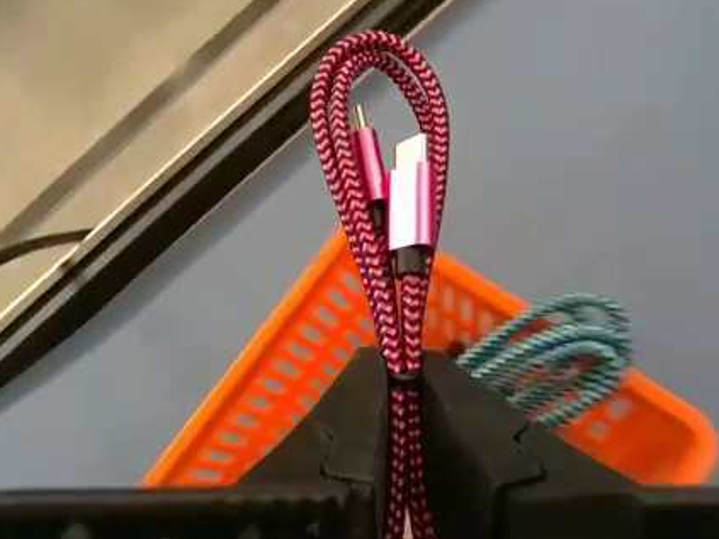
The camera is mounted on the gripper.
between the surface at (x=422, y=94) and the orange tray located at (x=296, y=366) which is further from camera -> orange tray located at (x=296, y=366)
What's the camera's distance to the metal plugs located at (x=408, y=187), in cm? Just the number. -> 9.9
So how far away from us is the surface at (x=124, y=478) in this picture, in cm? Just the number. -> 22.0
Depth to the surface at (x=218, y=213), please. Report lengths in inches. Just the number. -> 10.0
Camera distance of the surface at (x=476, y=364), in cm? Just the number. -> 14.3
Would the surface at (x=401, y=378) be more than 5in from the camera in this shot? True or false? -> false
